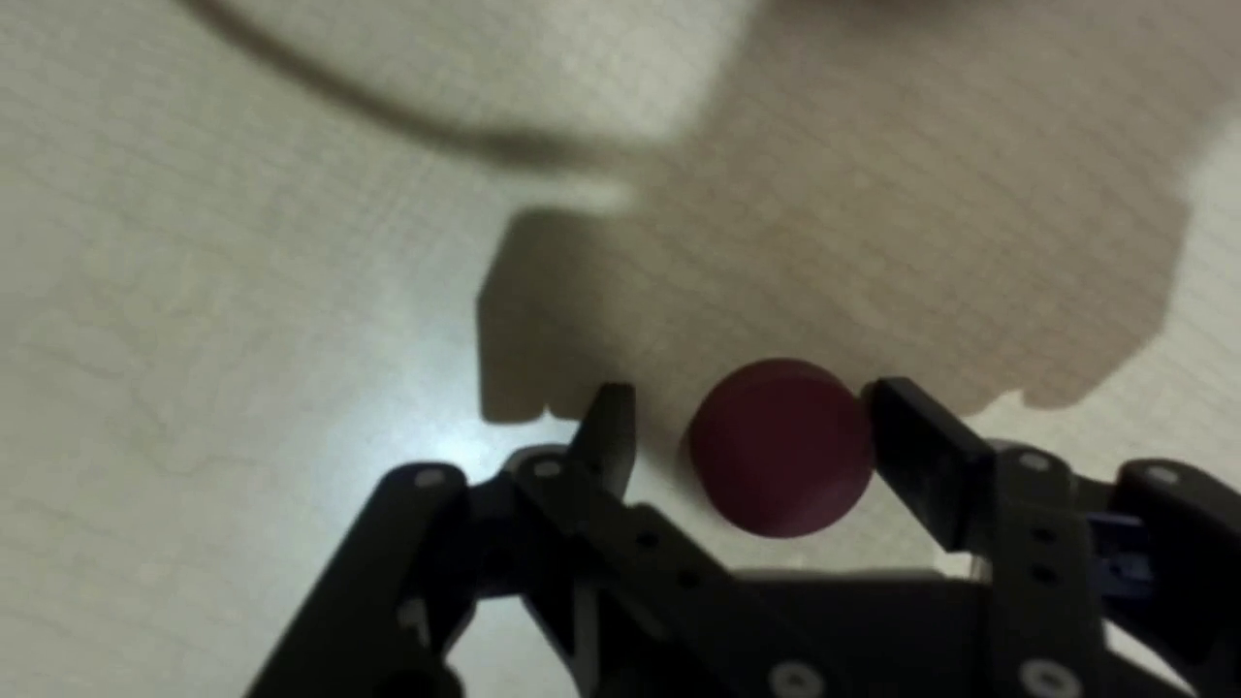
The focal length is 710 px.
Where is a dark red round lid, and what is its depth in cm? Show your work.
Position in the image: (781, 459)
Edges: (743, 368), (823, 527)
Size in the image = √((823 - 743)² + (527 - 368)²) = 178 px
Physical size ≈ 4.0 cm
Distance from the camera = focal length · physical size / size in the image = 710 · 4.0 / 178 = 16.0 cm
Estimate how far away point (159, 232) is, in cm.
15.0
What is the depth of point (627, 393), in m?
0.151
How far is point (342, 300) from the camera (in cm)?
15.5
